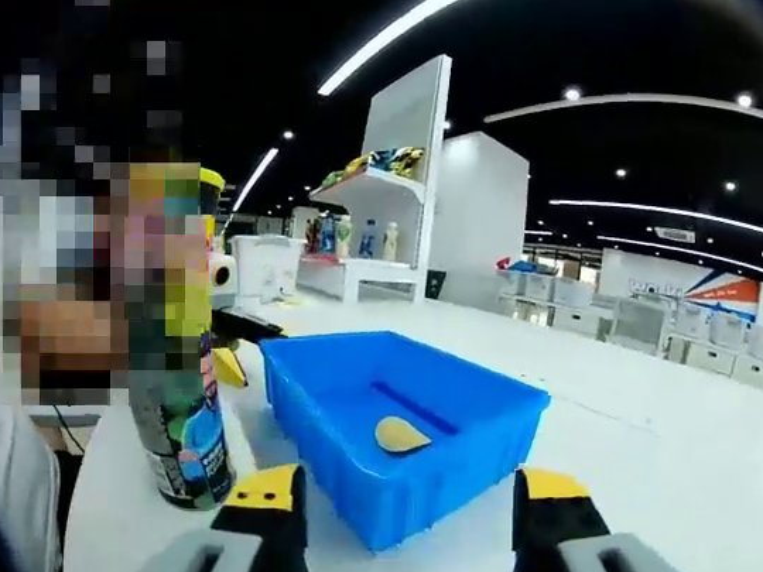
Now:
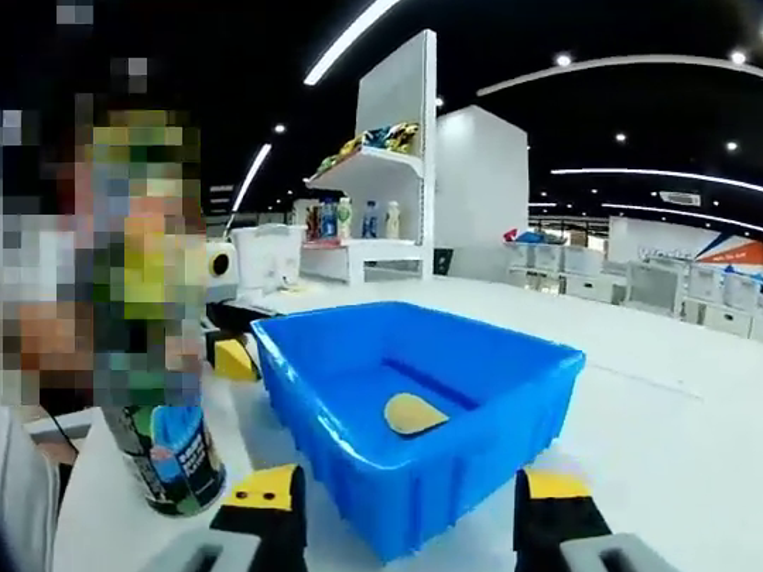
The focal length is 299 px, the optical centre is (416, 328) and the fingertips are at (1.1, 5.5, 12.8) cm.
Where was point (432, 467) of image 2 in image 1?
[415, 481]
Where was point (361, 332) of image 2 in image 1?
[356, 358]
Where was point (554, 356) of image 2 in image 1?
[523, 395]
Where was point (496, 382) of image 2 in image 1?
[473, 412]
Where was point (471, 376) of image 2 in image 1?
[452, 406]
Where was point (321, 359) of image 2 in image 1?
[322, 379]
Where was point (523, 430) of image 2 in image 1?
[493, 455]
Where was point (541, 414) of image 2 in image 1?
[509, 443]
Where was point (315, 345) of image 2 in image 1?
[316, 366]
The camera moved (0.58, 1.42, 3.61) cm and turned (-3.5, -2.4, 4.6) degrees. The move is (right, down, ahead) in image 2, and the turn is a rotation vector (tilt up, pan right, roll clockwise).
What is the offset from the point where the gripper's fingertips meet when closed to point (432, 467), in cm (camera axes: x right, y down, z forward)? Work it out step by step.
In image 1: (415, 481)
Lens distortion: too large to triangulate
Depth by eye: about 9.4 cm
Right of the camera: about 0.6 cm
Down from the camera: about 4.7 cm
From the fingertips = (right, down, depth) - fingertips = (0.6, 4.7, 9.4) - (1.1, 5.5, 12.8) = (-0.5, -0.8, -3.4) cm
Between the fingers? maybe
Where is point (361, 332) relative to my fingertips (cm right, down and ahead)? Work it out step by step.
In image 1: (356, 358)
Lens distortion: small
With the camera's turn undone = (356, 358) rotated by (3.5, 2.4, -4.6) degrees = (371, 344)
Parallax in y = 344 - 332 = 12 px
Pixels from centre = 344 - 328 = 16 px
Depth = (focal length * move down - pixels from centre * move ahead) / parallax = (299 * 1.42 - 16 * 3.61) / 12 = (424.58 - 57.76) / 12 = 366.82 / 12 = 30.6 cm
Right of the camera = (x - centre x) * depth / focal length = (361 - 416) * 30.6 / 299 = -5.6 cm
Down from the camera = (y - centre y) * depth / focal length = (332 - 328) * 30.6 / 299 = 0.4 cm
From the fingertips = (right, down, depth) - fingertips = (-5.6, 0.4, 30.6) - (1.1, 5.5, 12.8) = (-6.7, -5.1, 17.8) cm
Between the fingers? no
